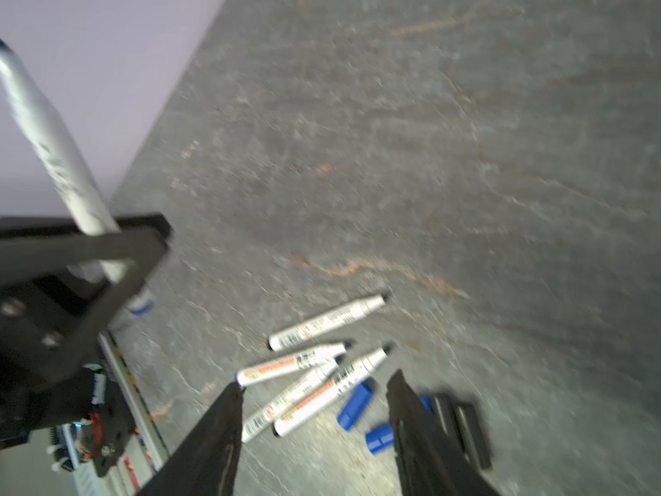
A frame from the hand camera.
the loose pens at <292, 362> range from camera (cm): 25.6
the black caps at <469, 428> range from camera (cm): 19.0
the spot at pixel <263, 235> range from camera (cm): 32.3
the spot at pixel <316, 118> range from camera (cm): 33.3
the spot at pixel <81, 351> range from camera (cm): 13.5
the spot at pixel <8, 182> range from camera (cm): 43.3
